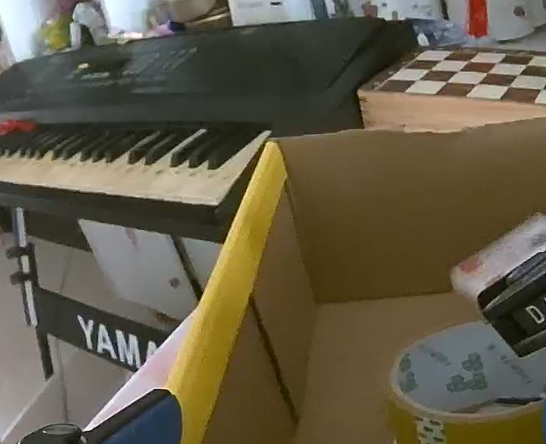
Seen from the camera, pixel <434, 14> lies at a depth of 29.3 in.
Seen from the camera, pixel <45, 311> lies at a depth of 47.6 in.
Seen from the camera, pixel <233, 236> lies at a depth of 9.5 in.
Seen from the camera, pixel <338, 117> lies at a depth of 22.2 in.
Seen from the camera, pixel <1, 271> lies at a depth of 85.7 in.
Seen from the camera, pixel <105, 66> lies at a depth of 35.1 in.
